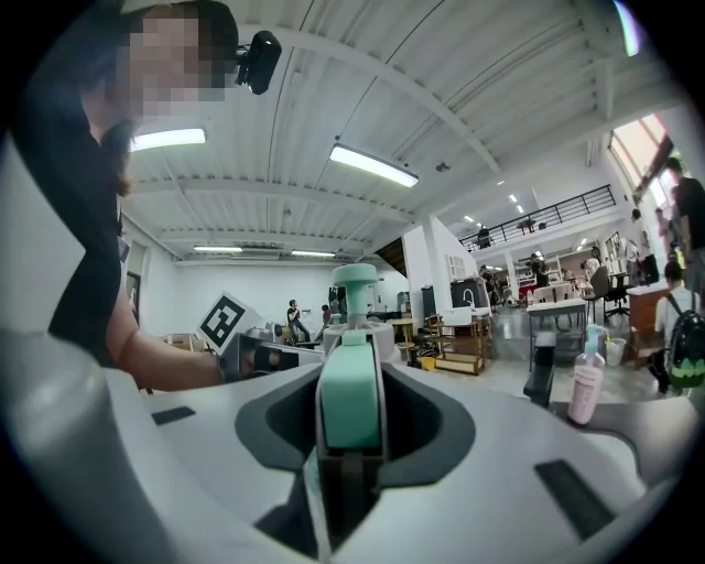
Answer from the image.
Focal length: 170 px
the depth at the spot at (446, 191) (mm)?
Roughly 2488 millimetres
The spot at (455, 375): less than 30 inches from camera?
No
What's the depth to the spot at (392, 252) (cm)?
Roughly 471.0 centimetres
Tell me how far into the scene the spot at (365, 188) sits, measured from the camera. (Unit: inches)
Roughly 97.6 inches
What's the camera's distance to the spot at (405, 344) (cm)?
Roughly 265.6 centimetres
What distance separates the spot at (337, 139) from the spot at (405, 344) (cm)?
Roughly 306.5 centimetres
